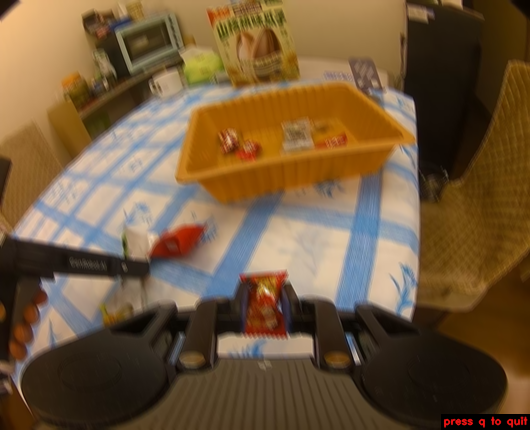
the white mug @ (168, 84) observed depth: 63.8 centimetres
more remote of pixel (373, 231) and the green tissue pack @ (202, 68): the green tissue pack @ (202, 68)
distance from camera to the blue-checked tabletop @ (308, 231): 26.0 centimetres
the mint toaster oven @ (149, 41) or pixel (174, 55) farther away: pixel (174, 55)
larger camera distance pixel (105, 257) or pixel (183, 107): pixel (183, 107)
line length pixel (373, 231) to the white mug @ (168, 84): 73.3 centimetres
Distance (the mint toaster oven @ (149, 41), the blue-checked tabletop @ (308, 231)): 154.2 centimetres
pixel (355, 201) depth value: 27.8 centimetres
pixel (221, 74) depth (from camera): 62.9 centimetres
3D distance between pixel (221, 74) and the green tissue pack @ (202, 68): 12.3 centimetres
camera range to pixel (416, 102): 72.5 centimetres
